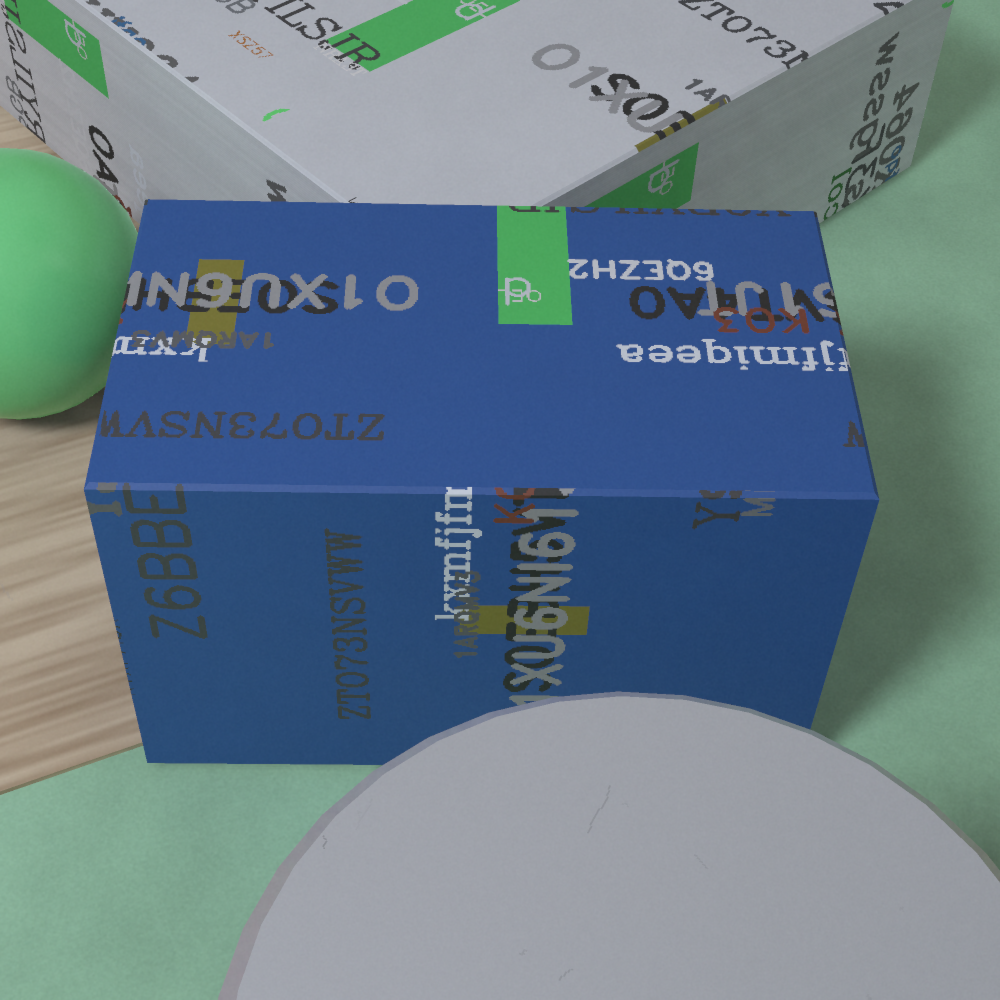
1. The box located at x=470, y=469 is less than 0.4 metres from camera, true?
yes
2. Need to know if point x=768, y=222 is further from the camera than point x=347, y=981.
yes
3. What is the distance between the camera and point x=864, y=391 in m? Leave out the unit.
0.380
